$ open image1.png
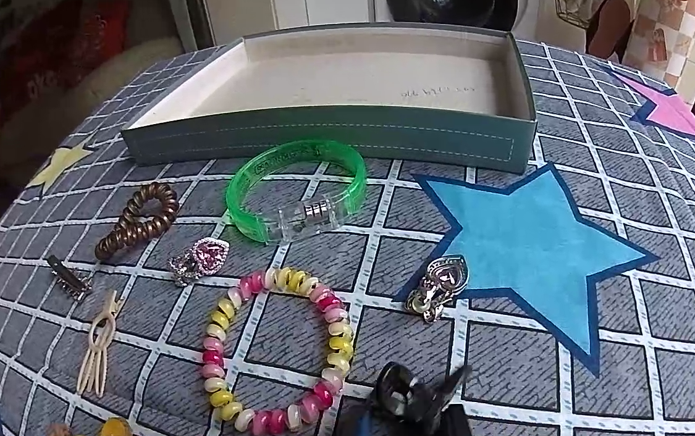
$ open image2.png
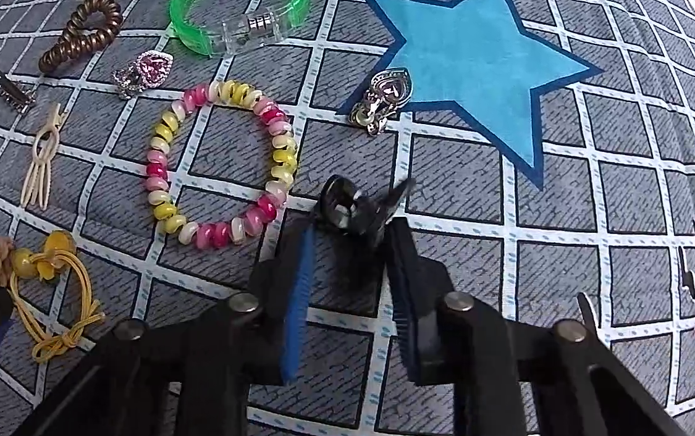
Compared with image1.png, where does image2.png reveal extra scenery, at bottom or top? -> bottom
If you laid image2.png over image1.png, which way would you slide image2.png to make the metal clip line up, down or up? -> down
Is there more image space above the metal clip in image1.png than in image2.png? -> yes
